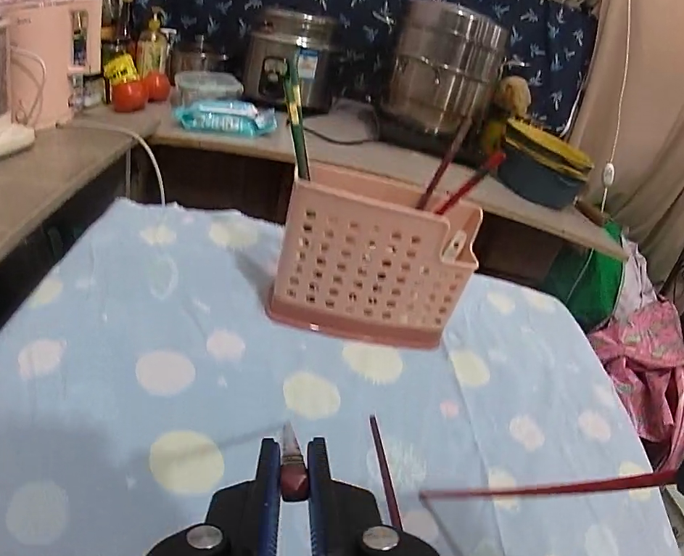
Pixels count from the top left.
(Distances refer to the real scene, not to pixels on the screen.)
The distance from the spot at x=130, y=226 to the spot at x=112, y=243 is 4.4 cm.
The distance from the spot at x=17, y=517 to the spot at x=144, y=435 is 11.3 cm.
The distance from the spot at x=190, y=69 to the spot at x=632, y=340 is 138.6 cm.
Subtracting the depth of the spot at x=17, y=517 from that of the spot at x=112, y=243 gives 26.3 cm.
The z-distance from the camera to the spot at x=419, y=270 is 40.8 cm.
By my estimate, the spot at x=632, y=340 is 98.9 cm from the camera.
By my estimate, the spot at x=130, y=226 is 49.8 cm from the camera.
